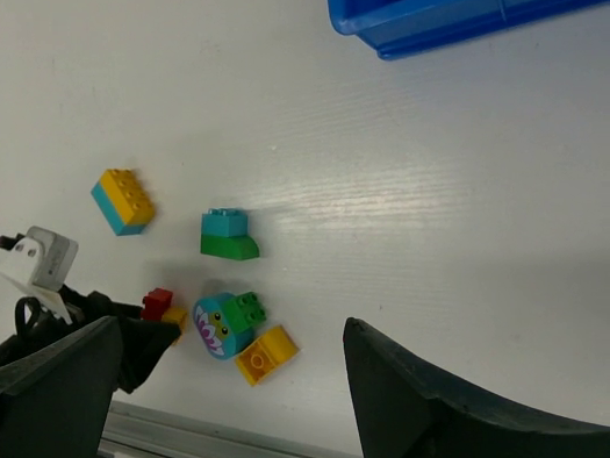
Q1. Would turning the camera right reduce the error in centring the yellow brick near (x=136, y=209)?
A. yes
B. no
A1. B.

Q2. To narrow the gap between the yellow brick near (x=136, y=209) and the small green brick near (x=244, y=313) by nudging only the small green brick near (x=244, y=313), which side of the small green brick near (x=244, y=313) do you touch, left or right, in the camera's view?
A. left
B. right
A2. B.

